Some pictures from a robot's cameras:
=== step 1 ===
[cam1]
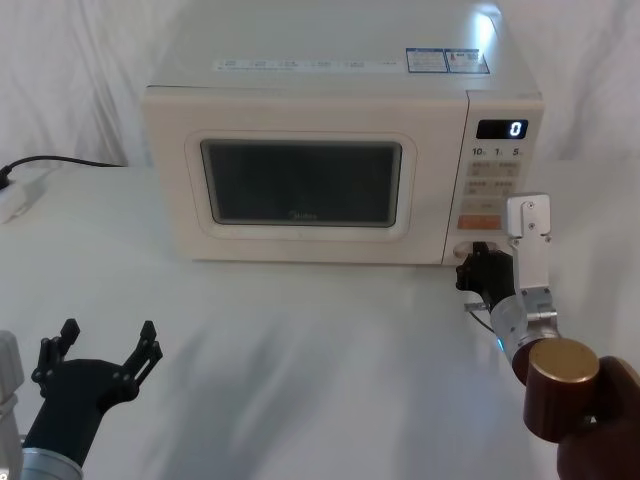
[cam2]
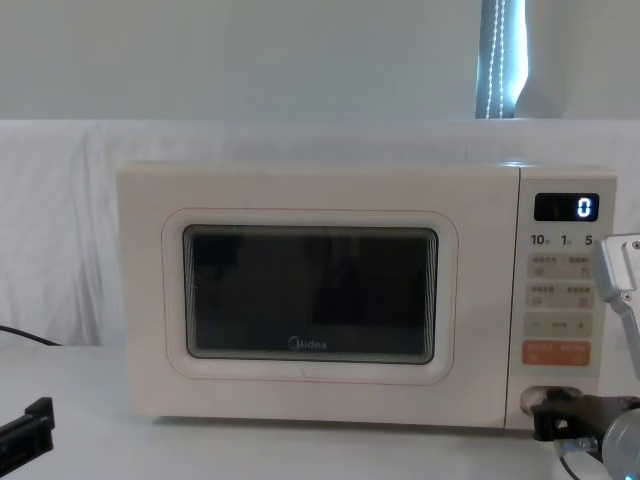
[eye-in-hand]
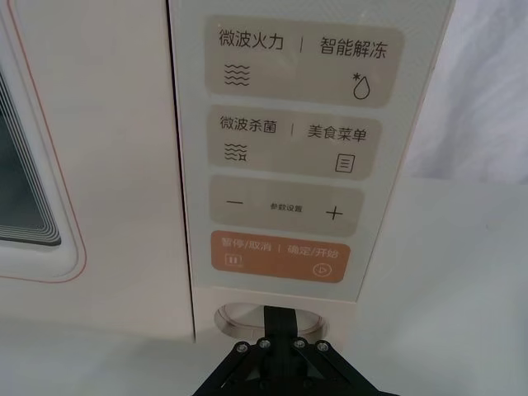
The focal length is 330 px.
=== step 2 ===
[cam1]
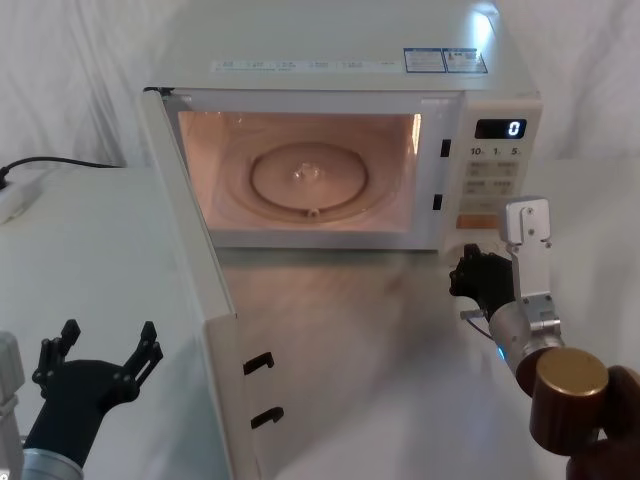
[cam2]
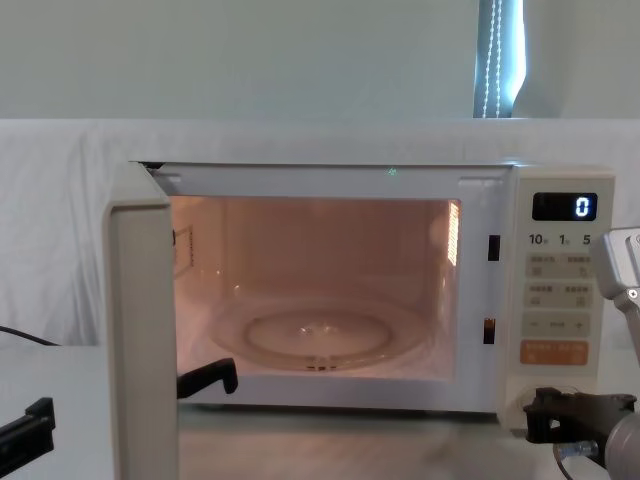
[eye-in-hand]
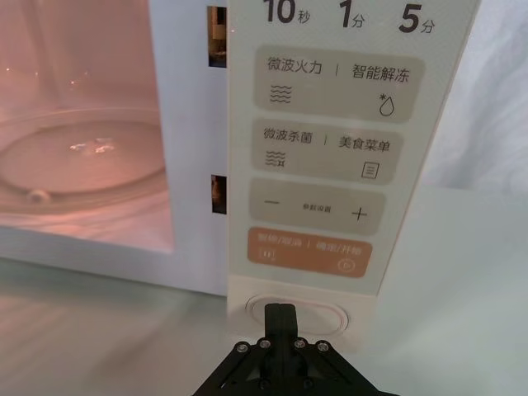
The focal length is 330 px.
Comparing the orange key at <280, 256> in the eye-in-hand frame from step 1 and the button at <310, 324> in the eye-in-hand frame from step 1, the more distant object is the button.
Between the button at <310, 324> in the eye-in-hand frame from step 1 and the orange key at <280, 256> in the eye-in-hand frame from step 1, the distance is 5 cm.
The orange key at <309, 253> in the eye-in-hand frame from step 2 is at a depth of 16 cm.
